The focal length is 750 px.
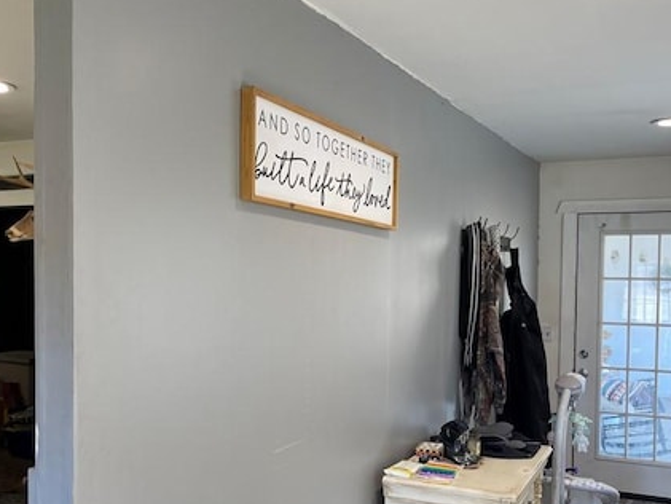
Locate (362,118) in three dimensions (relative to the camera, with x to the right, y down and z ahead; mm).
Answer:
(90, -443, 2534)

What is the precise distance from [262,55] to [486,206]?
7.50 ft

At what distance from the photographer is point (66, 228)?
136 cm

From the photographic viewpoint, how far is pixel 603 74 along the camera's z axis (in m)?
2.99

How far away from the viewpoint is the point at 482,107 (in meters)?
3.53

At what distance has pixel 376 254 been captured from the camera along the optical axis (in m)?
2.62

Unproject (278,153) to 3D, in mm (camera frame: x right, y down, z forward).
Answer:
(-151, -256, 1977)

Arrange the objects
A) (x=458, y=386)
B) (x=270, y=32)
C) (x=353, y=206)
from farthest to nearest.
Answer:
(x=458, y=386), (x=353, y=206), (x=270, y=32)

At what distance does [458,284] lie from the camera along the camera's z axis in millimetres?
3519

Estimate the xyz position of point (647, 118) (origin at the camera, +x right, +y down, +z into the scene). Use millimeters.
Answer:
(1561, -662, 3830)

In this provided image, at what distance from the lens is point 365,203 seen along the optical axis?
8.11 feet

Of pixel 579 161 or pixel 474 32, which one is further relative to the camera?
pixel 579 161

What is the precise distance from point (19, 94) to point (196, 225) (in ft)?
6.99

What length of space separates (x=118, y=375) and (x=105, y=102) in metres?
0.53

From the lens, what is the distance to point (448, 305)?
339 centimetres

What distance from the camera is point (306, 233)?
2.16m

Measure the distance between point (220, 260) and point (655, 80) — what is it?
2.16 m

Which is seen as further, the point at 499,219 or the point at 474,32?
the point at 499,219

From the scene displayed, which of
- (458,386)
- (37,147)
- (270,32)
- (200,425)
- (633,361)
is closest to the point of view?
(37,147)

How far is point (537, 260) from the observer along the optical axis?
531cm

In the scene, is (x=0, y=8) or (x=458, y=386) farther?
(x=458, y=386)

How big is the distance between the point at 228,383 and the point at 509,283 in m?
2.46

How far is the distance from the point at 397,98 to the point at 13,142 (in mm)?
2805
